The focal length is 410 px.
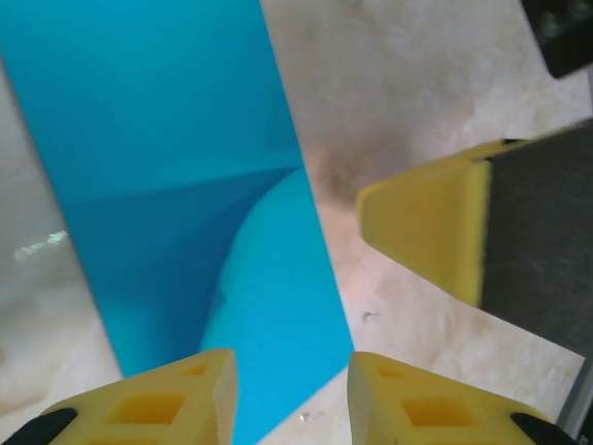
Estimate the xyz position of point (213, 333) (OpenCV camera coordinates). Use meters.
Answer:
(-0.029, 0.040, 0.144)

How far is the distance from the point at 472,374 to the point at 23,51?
0.287m

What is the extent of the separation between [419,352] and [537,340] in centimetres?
17.7

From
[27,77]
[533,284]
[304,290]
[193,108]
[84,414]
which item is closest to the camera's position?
[84,414]

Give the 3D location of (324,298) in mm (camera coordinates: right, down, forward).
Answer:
(12, 34, 180)

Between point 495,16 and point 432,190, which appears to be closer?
point 432,190

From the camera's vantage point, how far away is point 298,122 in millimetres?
173

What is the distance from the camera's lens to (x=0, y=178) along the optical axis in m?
0.104

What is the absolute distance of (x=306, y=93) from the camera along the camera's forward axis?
17.6 cm

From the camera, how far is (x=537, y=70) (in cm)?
35.8

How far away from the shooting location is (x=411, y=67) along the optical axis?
229 mm

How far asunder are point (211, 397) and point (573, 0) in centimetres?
15.6

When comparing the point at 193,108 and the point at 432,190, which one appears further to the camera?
the point at 193,108

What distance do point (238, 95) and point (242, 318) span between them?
84 millimetres

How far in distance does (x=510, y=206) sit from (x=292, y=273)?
3.87 inches

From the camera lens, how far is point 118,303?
0.123 metres

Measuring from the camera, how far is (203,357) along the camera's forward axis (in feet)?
0.276

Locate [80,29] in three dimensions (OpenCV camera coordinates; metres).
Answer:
(-0.064, -0.057, 0.117)

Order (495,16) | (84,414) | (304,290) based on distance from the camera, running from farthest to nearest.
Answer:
(495,16) > (304,290) > (84,414)

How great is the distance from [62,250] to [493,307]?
0.370ft

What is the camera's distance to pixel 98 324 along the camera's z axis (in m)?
0.119

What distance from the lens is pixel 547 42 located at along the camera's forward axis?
0.481 feet

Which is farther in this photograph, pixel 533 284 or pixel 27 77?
pixel 27 77
